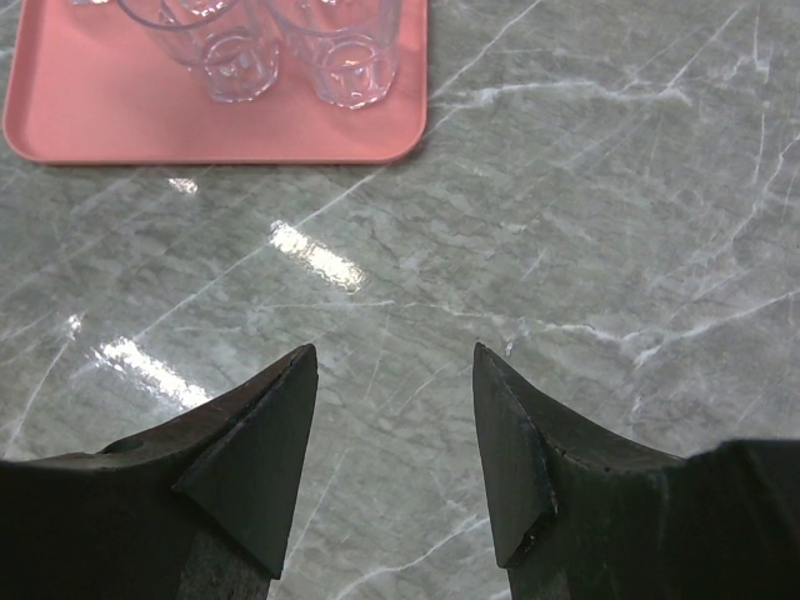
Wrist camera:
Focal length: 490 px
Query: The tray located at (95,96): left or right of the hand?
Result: Looks like left.
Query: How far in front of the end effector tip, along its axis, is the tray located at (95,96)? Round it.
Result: It's 11 in.
